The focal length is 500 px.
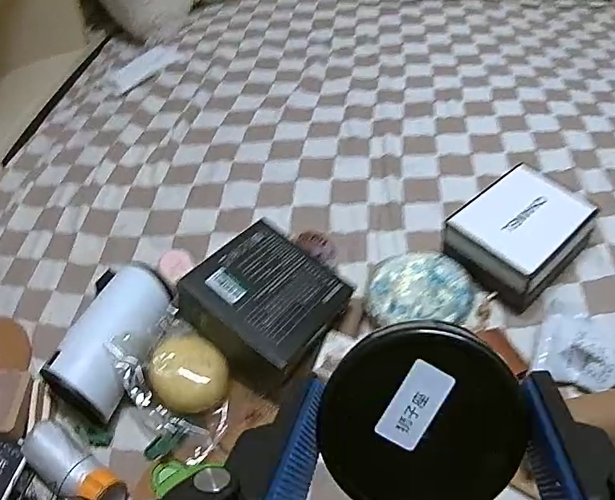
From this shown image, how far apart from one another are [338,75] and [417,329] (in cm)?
64.7

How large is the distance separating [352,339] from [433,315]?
6.7 centimetres

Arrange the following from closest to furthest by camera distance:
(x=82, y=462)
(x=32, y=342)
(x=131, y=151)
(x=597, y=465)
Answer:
(x=597, y=465) → (x=82, y=462) → (x=32, y=342) → (x=131, y=151)

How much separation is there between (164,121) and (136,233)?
0.21 m

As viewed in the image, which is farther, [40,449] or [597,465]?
[40,449]

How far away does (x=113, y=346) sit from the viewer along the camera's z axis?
35.4 centimetres

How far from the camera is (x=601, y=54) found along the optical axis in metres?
0.68

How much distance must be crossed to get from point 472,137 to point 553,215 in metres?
0.19

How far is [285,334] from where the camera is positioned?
346 millimetres

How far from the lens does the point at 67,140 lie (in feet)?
2.07

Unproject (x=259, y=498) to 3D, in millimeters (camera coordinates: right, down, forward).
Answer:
(-10, 40, 74)

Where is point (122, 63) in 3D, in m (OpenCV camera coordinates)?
(-0.337, -0.318, 0.781)

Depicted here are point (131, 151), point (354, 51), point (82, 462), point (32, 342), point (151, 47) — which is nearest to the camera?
point (82, 462)

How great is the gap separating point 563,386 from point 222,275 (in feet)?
0.90

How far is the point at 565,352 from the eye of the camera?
33.2 cm

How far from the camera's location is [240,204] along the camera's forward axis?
52.0 cm

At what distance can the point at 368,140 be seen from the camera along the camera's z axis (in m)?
0.57

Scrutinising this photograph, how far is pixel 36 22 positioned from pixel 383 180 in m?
0.74

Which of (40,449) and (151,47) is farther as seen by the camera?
(151,47)

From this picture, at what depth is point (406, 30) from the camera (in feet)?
2.54

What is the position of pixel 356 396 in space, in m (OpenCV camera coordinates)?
(0.010, 0.032, 0.104)

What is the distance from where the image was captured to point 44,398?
1.167 feet
